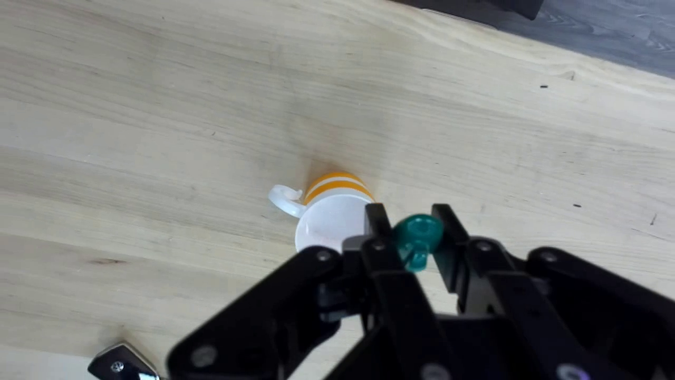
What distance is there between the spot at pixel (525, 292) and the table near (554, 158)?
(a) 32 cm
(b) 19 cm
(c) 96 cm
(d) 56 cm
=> a
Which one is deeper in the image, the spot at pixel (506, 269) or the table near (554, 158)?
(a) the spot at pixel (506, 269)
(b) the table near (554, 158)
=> b
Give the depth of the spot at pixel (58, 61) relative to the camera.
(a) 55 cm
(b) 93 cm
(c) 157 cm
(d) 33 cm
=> d
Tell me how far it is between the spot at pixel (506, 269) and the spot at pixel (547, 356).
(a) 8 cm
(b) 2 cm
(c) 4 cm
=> c
